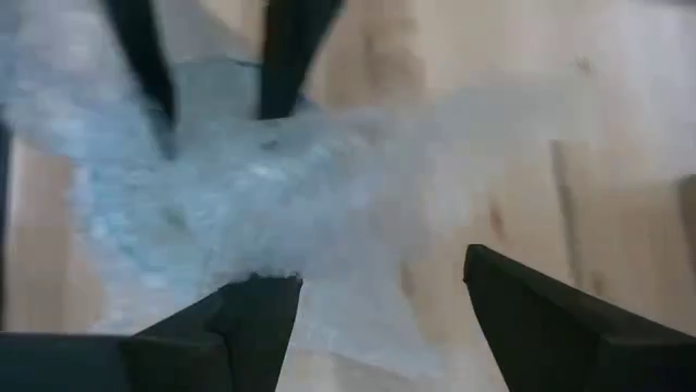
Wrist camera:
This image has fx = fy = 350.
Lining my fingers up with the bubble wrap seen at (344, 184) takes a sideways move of 0.014 metres left.
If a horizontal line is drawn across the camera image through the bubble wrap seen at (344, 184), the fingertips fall below it.
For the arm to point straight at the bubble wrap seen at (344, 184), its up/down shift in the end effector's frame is 0.022 metres down.
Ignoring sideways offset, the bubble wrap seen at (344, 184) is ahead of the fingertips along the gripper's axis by 0.135 metres.
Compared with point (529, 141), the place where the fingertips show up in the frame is lower.
